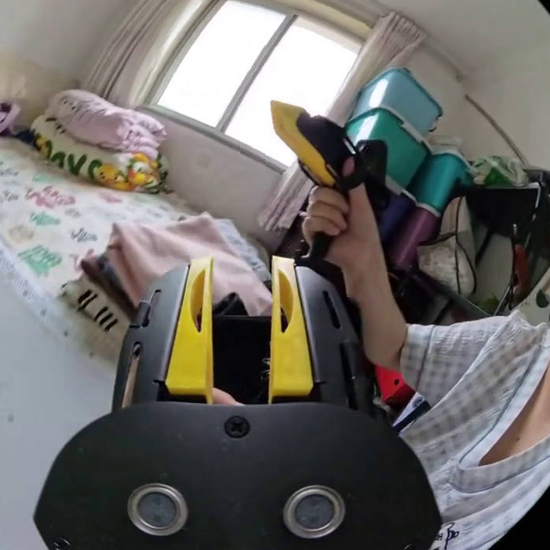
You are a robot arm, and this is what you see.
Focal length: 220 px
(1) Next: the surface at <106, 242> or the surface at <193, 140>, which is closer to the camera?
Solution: The surface at <106, 242>.
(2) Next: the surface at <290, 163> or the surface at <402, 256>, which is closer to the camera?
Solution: The surface at <402, 256>.
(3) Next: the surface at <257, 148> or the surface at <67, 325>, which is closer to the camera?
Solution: The surface at <67, 325>.
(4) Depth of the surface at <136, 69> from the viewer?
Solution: 106.9 centimetres.
